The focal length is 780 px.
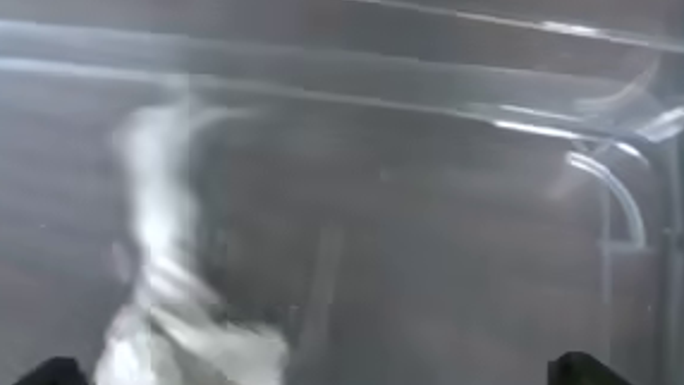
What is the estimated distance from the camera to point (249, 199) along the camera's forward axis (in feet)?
0.731

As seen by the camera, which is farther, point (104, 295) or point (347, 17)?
point (104, 295)

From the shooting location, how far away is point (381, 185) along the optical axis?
0.224m

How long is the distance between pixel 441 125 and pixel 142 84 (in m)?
0.089

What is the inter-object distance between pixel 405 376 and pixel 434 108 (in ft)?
0.246

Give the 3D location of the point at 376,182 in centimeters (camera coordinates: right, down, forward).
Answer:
(1.0, -0.3, 22.4)

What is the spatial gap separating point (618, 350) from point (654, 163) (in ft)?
0.168

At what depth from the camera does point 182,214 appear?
8.75 inches

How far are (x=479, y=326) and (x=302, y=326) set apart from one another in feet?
0.158

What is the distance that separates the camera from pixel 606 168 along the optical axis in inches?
8.66

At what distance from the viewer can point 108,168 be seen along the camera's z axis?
22.4 centimetres

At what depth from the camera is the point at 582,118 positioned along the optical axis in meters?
0.223

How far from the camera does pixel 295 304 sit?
0.218 metres

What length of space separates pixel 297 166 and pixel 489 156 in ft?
0.180

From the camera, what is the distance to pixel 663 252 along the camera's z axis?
21.4 cm

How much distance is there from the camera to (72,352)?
8.49 inches

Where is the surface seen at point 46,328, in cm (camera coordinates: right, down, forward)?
(-8.2, 3.8, 21.7)

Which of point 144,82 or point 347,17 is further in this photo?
point 144,82

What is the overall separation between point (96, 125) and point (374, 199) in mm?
84

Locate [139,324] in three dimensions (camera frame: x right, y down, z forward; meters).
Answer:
(-0.053, 0.034, 0.205)

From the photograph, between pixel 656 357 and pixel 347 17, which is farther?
pixel 656 357
